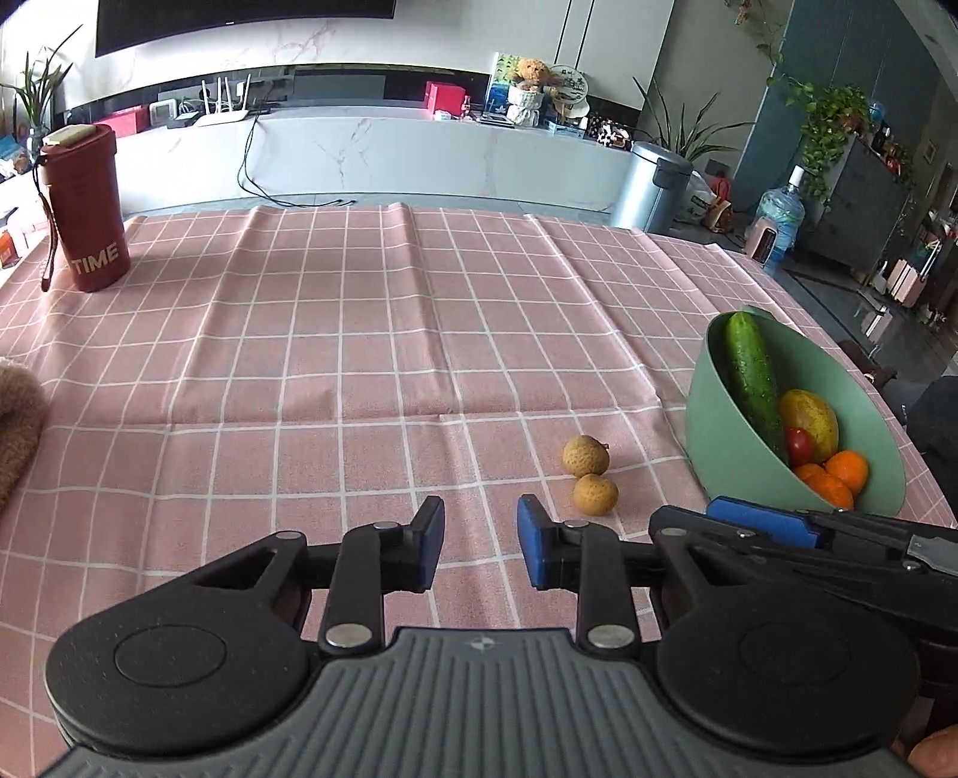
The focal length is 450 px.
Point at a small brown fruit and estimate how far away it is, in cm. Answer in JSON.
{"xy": [584, 455], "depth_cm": 25.4}
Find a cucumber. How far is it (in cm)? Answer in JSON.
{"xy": [753, 387], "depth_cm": 26.6}
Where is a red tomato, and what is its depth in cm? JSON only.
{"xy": [800, 444], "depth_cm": 25.9}
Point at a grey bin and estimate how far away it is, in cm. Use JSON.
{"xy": [653, 190], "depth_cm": 142.5}
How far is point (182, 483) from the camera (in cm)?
21.0
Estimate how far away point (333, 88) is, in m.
1.406
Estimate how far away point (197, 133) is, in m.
1.129
